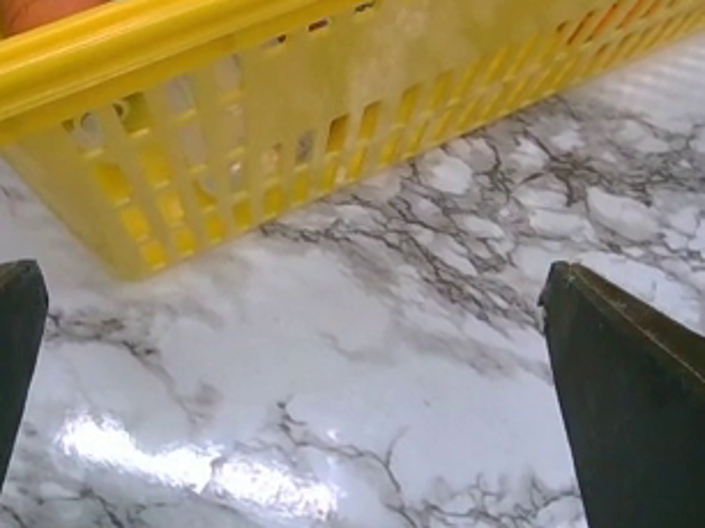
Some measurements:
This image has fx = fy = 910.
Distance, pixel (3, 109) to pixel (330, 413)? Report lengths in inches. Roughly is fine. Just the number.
10

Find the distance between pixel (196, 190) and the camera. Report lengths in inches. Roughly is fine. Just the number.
14

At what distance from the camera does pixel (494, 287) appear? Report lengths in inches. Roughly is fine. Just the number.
18

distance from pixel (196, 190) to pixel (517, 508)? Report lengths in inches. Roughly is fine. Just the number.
8

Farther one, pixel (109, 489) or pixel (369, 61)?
pixel (109, 489)

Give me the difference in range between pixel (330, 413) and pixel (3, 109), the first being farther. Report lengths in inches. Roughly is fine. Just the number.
9

